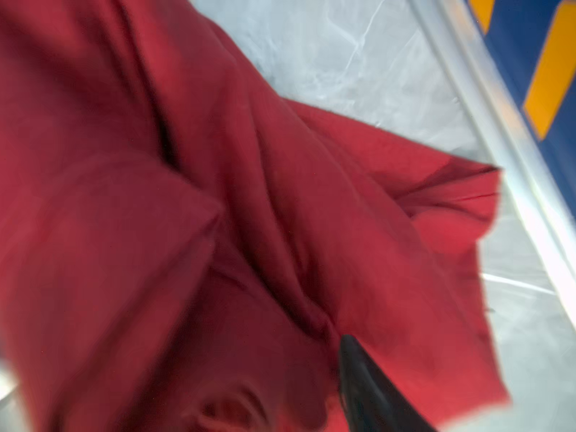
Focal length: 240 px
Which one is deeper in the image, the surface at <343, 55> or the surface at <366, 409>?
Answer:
the surface at <343, 55>
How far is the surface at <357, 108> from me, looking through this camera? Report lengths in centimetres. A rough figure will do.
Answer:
~14 cm
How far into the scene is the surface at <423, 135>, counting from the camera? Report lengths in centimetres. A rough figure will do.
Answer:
~15 cm
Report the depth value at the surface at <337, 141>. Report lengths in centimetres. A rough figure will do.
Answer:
~14 cm
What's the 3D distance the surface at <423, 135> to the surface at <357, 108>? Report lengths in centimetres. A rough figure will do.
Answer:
~4 cm
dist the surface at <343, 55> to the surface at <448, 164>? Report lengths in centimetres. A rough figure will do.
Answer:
~8 cm
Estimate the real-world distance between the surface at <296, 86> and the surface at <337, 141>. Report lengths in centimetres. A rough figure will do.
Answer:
~4 cm
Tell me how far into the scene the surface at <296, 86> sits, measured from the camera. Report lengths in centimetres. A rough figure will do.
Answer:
~14 cm
